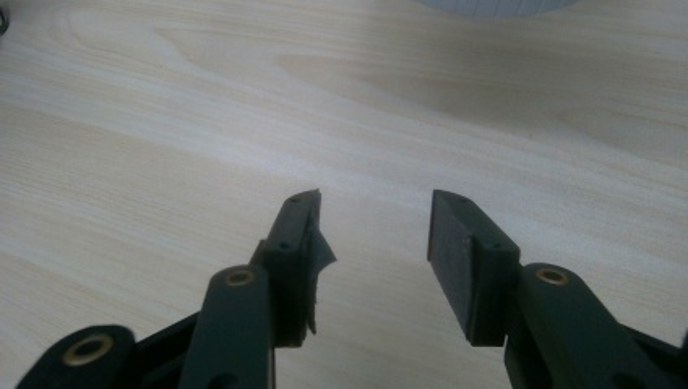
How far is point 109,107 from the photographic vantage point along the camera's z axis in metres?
0.20

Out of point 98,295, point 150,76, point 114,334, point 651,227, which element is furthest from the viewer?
point 150,76

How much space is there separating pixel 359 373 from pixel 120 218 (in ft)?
0.48

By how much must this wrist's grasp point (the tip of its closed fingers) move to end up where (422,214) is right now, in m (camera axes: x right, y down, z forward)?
(0.028, 0.001, 0.052)

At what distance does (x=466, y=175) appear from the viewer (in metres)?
0.17

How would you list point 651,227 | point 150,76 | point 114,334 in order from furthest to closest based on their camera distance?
point 150,76
point 651,227
point 114,334

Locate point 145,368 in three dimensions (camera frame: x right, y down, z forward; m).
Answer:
(-0.034, 0.030, 0.061)

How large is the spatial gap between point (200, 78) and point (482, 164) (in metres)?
0.16

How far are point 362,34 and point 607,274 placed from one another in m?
0.16

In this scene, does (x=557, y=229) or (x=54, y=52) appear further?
(x=54, y=52)

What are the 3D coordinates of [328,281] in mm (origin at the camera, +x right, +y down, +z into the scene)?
(-6, 39, 162)

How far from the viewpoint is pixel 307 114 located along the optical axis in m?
0.18

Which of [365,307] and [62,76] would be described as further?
[62,76]

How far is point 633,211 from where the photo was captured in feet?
0.49

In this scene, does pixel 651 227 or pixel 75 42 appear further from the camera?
pixel 75 42

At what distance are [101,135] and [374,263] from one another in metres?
0.17

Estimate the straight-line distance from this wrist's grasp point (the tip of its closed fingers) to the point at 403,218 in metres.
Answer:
0.06

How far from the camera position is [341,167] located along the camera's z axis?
17.5cm

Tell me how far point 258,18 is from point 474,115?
0.14m

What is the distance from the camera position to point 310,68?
7.54 inches

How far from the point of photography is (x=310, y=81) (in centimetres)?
19.0

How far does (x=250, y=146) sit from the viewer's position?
185mm

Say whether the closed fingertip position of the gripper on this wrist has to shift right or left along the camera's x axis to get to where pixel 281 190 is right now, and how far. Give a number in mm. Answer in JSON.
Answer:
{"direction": "left", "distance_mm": 40}

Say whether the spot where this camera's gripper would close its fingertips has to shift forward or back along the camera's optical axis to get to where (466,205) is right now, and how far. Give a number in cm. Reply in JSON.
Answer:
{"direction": "back", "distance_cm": 1.8}

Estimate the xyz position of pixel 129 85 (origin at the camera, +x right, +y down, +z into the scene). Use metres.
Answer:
(-0.127, -0.066, 0.208)

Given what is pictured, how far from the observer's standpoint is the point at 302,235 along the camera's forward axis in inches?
3.13

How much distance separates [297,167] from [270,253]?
109 mm
